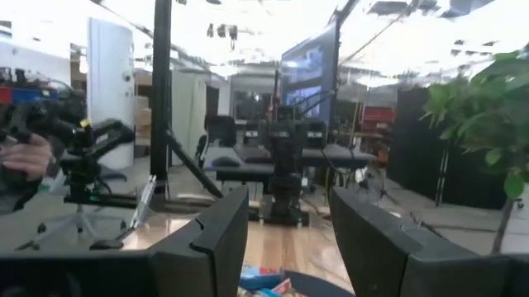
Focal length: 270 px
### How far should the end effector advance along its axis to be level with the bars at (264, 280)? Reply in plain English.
Only counting the approach direction, the bars at (264, 280) is forward of the fingertip plane by 258 millimeters.

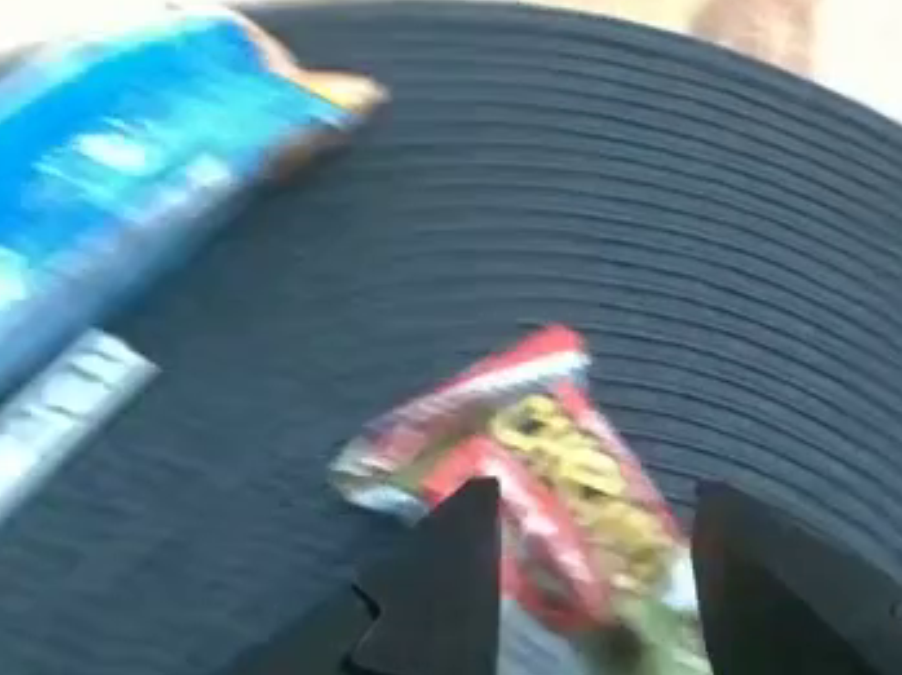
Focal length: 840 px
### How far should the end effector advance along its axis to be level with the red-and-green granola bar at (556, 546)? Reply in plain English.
Only counting the approach direction, the red-and-green granola bar at (556, 546) is forward of the fingertip plane by 8 millimeters.

